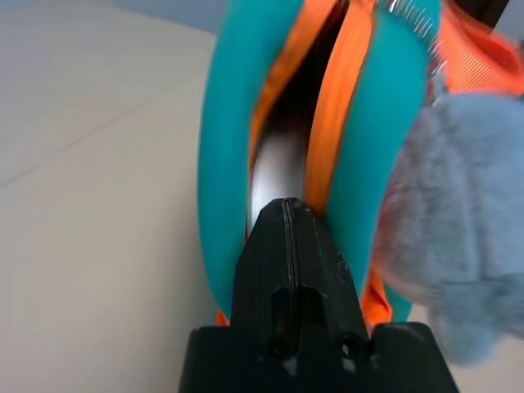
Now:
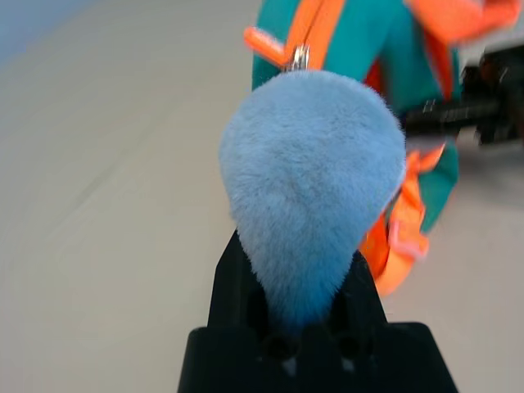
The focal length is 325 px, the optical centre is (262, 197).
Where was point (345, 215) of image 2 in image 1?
moved
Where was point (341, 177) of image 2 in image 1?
moved
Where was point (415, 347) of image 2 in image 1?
on the gripper
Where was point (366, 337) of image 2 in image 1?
on the gripper
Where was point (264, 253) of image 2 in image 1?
moved
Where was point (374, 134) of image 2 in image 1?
moved
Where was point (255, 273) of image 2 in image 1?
moved
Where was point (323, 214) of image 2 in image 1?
moved
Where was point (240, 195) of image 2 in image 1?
moved
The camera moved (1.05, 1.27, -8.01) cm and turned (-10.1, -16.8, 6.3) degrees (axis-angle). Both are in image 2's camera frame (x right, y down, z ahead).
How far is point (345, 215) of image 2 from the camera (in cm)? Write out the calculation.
Match in image 1: it moved, so can't triangulate
Depth ≈ 7.9 cm
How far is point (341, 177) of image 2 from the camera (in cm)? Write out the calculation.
Match in image 1: it moved, so can't triangulate
Depth ≈ 8.0 cm
